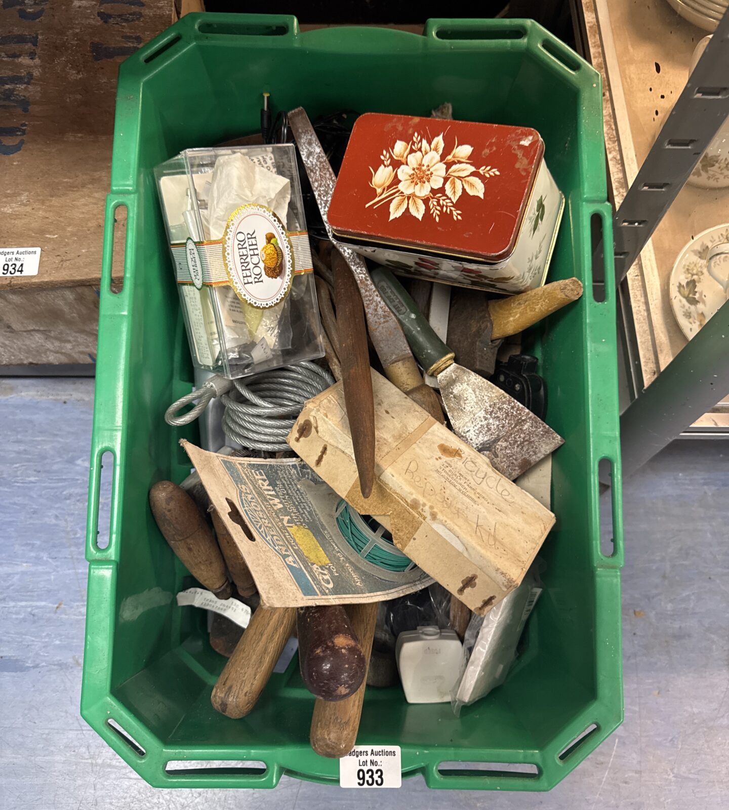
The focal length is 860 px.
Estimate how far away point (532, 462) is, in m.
0.72
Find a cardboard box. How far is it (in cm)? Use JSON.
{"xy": [429, 492], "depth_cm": 65.1}
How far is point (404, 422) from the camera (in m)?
0.68
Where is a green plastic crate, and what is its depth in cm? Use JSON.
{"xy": [155, 372], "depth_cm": 74.7}
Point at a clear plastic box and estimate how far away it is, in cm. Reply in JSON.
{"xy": [241, 257], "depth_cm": 70.8}
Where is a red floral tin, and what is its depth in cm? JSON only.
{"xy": [448, 200], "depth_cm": 65.2}
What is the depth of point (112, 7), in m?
0.81
